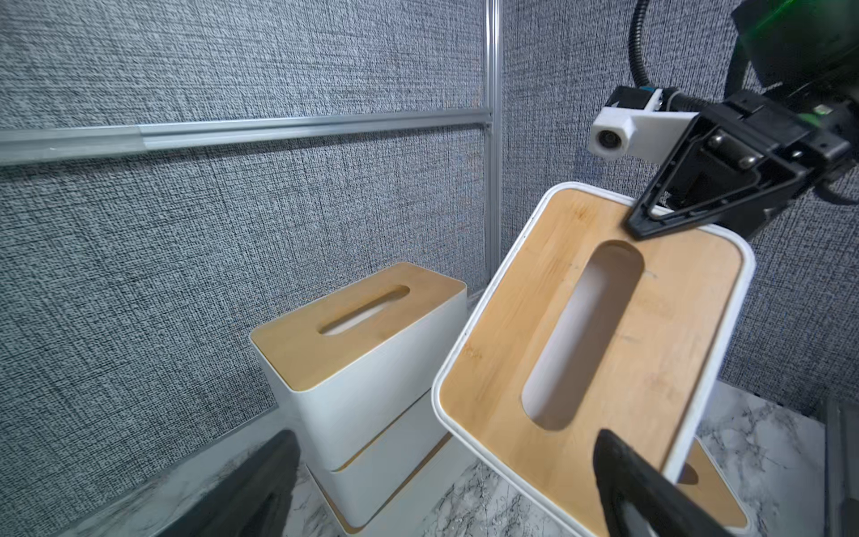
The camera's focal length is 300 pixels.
Q1. Figure out whether the bamboo-lidded tissue box @ x=592, y=343 lies left or right of the hand.
A1. Right.

Q2. Distance, please: fingertips to the lid @ x=314, y=340. [m] Roughly is fine.
A2. 0.22 m.

Q3. Does the TCP fall short of the bamboo-lidded tissue box @ x=592, y=343 after 0.05 m along its heading? Return a boolean.
A3. True

